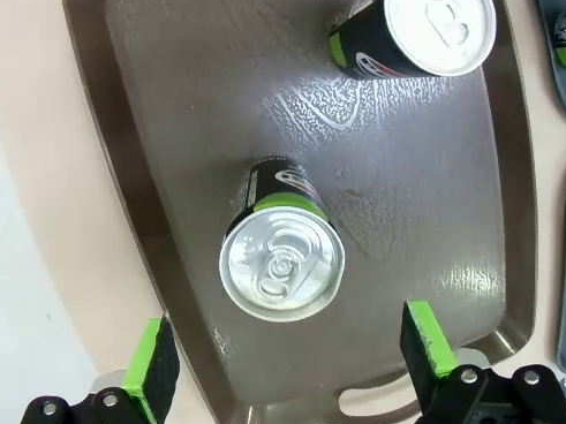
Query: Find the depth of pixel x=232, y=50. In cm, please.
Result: 25.3 centimetres.
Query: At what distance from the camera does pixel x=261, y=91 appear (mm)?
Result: 262 millimetres.
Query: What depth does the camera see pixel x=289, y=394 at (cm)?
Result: 33.8 centimetres.
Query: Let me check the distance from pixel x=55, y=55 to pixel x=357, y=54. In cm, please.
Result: 19.9 centimetres.
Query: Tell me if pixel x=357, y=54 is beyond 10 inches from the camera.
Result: Nope.
